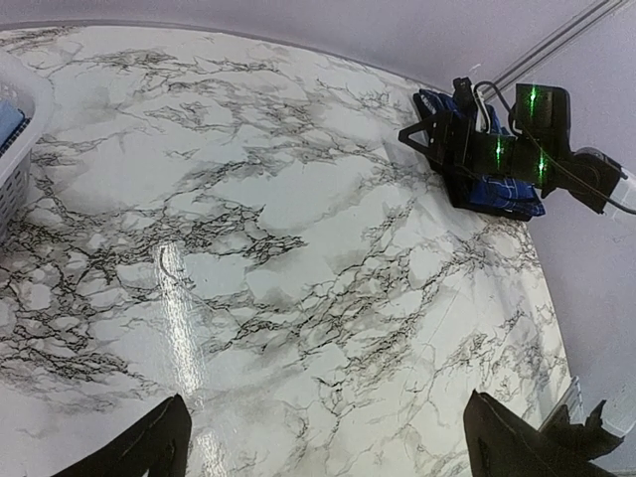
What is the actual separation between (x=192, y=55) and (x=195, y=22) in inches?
3.18

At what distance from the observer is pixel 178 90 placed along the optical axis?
12.82 inches

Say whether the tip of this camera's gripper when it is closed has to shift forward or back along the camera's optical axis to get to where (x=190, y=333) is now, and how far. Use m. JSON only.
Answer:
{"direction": "forward", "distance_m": 0.160}

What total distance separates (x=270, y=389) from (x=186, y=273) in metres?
0.122

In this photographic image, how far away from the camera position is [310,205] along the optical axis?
362 mm

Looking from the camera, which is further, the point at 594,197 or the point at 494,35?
the point at 494,35

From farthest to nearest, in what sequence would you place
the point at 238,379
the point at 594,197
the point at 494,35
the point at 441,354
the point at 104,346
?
the point at 494,35 → the point at 441,354 → the point at 594,197 → the point at 238,379 → the point at 104,346

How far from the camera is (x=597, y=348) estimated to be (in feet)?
1.792

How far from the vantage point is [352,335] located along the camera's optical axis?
330 millimetres

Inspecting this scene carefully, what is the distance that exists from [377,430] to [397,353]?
0.089 m

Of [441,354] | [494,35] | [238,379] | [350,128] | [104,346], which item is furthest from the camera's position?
[494,35]

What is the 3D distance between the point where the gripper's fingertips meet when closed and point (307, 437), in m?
0.212

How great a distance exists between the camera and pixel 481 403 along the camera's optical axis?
83 mm

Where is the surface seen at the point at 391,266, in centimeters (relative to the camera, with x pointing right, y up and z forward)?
(7.9, -2.5, 38.9)

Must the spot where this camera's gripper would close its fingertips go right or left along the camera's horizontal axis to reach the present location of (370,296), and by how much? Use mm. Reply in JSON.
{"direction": "right", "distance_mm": 49}

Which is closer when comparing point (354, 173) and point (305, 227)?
point (305, 227)

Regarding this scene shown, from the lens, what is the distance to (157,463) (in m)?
0.076

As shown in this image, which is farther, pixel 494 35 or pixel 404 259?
pixel 494 35

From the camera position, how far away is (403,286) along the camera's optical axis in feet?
1.277

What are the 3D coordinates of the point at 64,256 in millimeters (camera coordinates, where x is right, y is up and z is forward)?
(-212, -10, 217)

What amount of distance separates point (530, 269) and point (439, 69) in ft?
1.499

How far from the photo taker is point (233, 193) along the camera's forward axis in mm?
319

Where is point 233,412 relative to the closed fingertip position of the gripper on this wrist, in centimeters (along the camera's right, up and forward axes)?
(-7.6, -8.5, 15.3)

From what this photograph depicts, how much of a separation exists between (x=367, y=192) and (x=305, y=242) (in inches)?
4.77

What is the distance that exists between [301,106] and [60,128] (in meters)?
0.292

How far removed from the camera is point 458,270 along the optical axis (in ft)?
1.493

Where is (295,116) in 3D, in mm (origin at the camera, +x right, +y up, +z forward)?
(-36, 161, 399)
